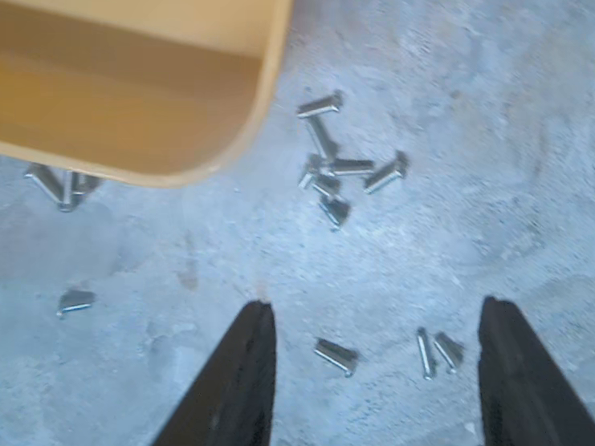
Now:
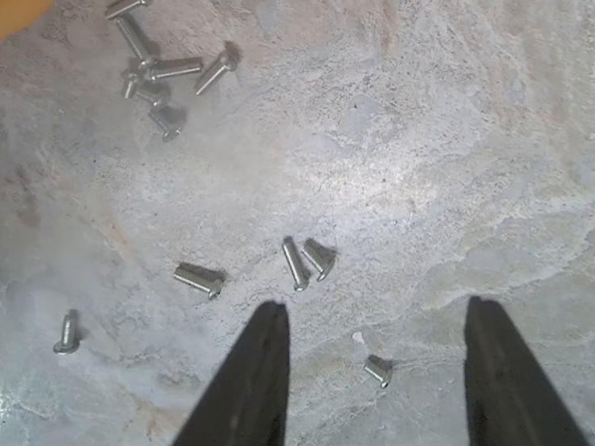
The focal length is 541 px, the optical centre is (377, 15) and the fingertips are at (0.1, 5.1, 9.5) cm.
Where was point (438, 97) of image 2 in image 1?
[576, 223]
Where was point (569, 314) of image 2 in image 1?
out of view
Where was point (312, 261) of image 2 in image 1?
[442, 353]
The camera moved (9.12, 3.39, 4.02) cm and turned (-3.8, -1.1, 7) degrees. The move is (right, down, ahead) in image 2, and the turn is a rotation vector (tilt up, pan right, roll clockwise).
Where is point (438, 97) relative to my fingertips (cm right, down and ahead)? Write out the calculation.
Same point in image 1: (576, 223)
Lens distortion: small
Corrected for the turn = (576, 223) rotated by (3.8, 1.1, -7) degrees = (605, 158)
Parallax in x = 605 - 438 = 167 px
Pixels from centre = 605 - 377 = 228 px
Depth = (focal length * move right - pixels from centre * move ahead) / parallax = (541 * 9.12 - 228 * 4.02) / 167 = (4933.92 - 916.56) / 167 = 4017.36 / 167 = 24.1 cm
Right of the camera ≈ 2.7 cm
Down from the camera ≈ 3.4 cm
From the fingertips = (right, down, depth) - fingertips = (2.7, 3.4, 24.1) - (0.1, 5.1, 9.5) = (2.6, -1.7, 14.6) cm
Would the fingertips close on that exact spot? no
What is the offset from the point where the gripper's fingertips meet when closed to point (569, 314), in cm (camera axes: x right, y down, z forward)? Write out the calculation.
Same point in image 1: out of view, so can't triangulate
Depth by eye ≈ 25.8 cm
Right of the camera ≈ 9.2 cm
Down from the camera ≈ 13.2 cm
From the fingertips = (right, down, depth) - fingertips = (9.2, 13.2, 25.8) - (0.1, 5.1, 9.5) = (9.1, 8.1, 16.3) cm
Would the fingertips close on that exact spot? no
